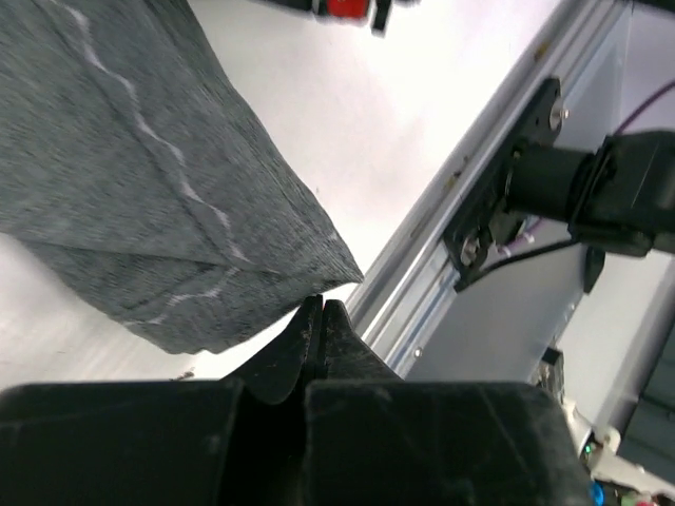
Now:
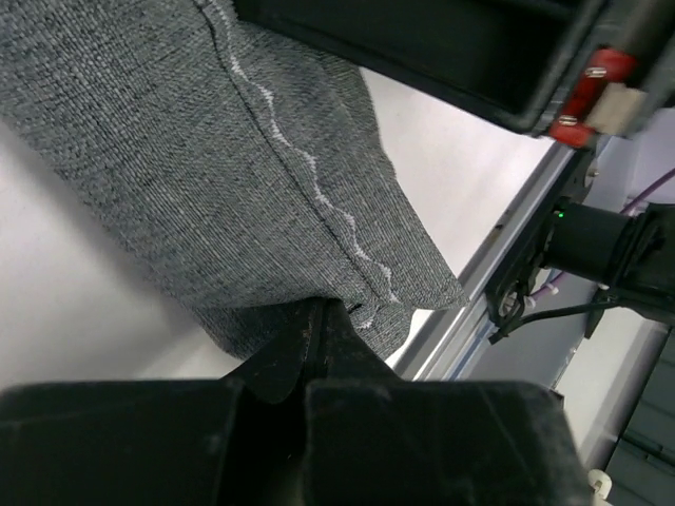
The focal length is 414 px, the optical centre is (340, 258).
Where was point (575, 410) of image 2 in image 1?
[588, 372]
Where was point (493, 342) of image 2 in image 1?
[458, 291]
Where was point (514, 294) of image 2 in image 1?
[476, 241]
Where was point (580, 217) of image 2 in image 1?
[538, 157]
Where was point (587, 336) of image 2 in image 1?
[587, 291]
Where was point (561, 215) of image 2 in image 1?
[519, 156]
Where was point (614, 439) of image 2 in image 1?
[634, 399]
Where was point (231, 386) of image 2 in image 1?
on the gripper
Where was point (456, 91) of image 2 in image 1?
moved
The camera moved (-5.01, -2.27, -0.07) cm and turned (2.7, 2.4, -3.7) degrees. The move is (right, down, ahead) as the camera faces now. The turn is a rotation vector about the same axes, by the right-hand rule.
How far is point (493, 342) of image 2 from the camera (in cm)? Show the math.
In image 1: (458, 291)
Lens distortion: small
Corrected for the turn = (458, 291) rotated by (-2.7, -2.4, 3.7) degrees = (437, 317)
Shift in x = 437 - 493 = -56 px
Pixels from centre = 437 - 340 = 97 px
Depth = (focal length * move right - pixels from centre * move ahead) / shift = (414 * (-5.01) - 97 * (-0.07)) / (-56) = (-2074.14 - (-6.79)) / (-56) = -2067.35 / (-56) = 36.9 cm
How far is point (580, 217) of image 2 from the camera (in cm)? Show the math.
In image 1: (538, 157)
Lens distortion: small
Corrected for the turn = (538, 157) rotated by (-2.7, -2.4, 3.7) degrees = (521, 191)
Shift in x = 521 - 580 = -59 px
Pixels from centre = 521 - 340 = 181 px
Depth = (focal length * move right - pixels from centre * move ahead) / shift = (414 * (-5.01) - 181 * (-0.07)) / (-59) = (-2074.14 - (-12.67)) / (-59) = -2061.47 / (-59) = 34.9 cm
